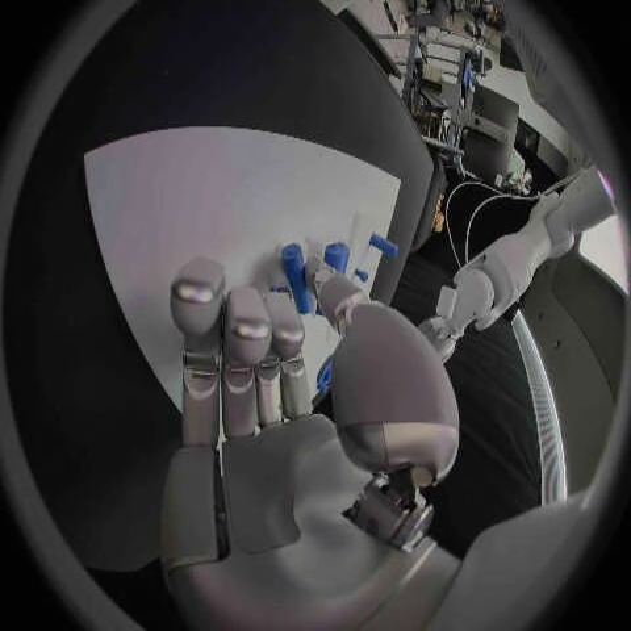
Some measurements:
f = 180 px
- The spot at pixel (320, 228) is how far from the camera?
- It's 6.6 inches away.
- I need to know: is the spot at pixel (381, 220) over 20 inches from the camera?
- Nope.
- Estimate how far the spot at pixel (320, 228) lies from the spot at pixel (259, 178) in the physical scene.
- Looks like 3.1 inches.
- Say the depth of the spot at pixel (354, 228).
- Around 8.5 inches.
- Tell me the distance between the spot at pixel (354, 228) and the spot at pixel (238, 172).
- Around 6.4 inches, point to point.
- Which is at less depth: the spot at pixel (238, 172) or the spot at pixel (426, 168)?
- Going with the spot at pixel (238, 172).
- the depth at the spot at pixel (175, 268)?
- Somewhere near 3.3 inches.
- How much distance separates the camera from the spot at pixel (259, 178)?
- 3.9 inches, roughly.
